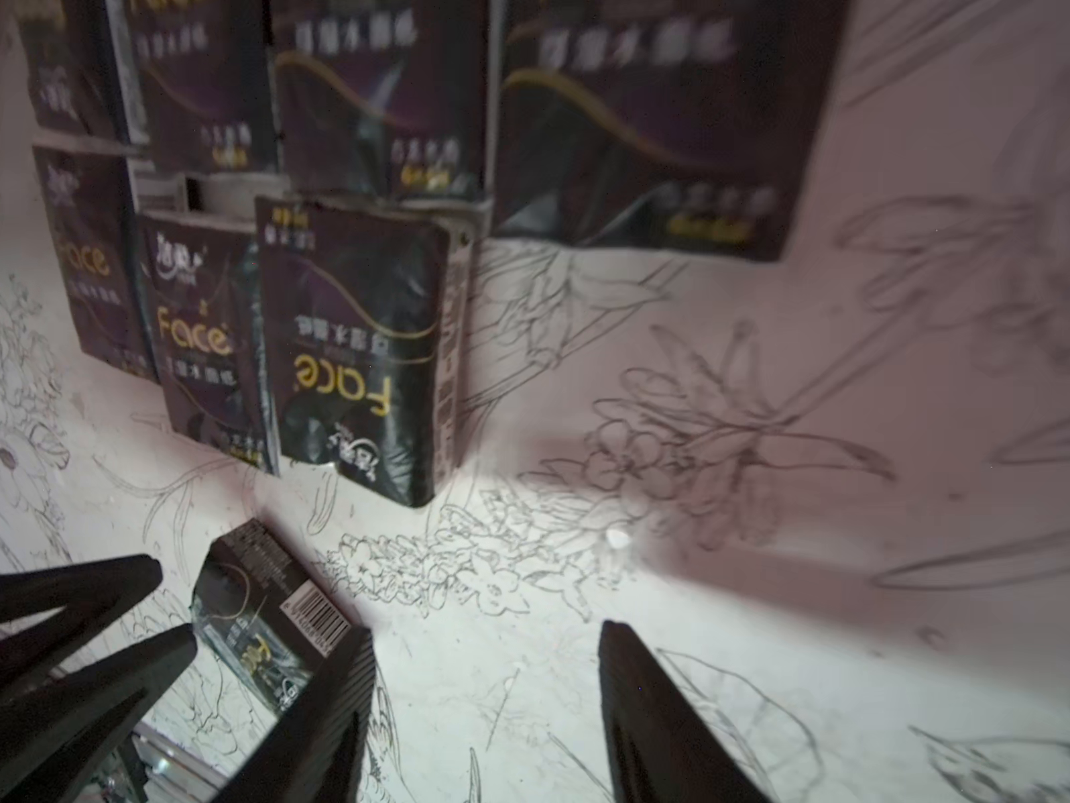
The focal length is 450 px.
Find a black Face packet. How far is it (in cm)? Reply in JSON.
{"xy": [200, 249], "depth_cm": 11.3}
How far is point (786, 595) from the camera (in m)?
0.097
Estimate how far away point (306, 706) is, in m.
0.071
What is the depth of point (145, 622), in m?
0.265
